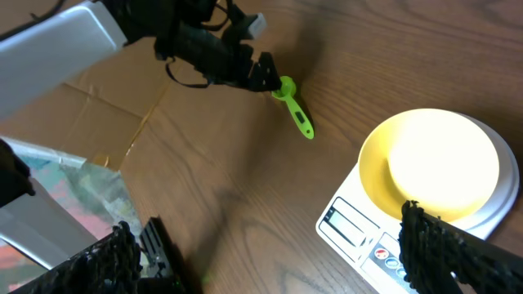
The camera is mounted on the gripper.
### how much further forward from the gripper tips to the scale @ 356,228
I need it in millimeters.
191 millimeters.

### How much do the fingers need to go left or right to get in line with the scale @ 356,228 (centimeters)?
12.3 centimeters to the right.

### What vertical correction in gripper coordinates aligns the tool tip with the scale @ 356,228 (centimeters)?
16.4 centimeters down.

